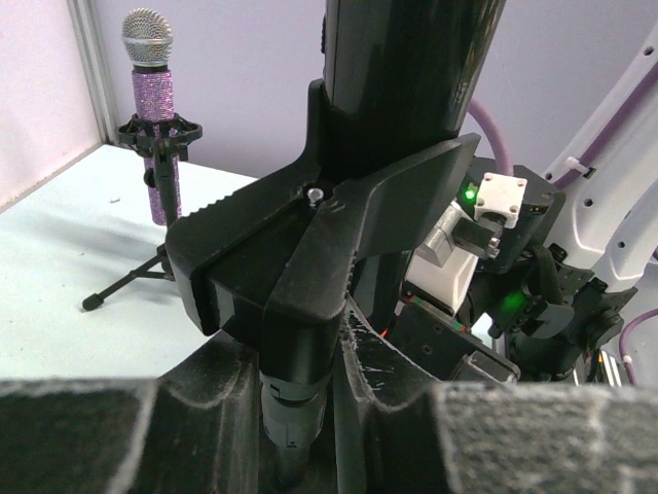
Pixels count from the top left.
Measured from the camera, the spot at (585, 235) is 319mm away.
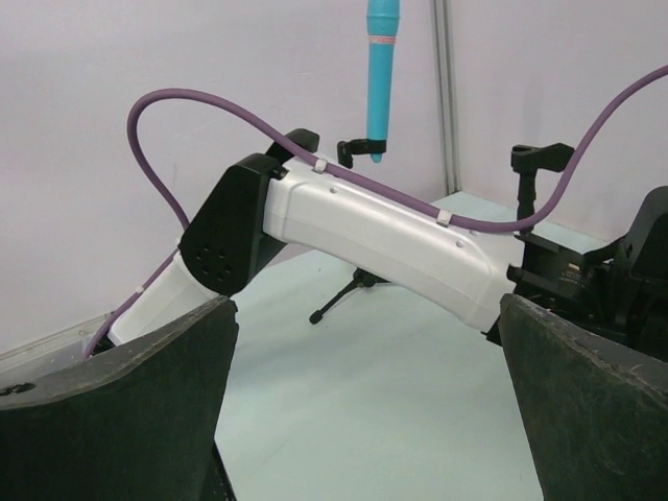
Measured from the camera, the spot at (659, 332) is 255mm away.
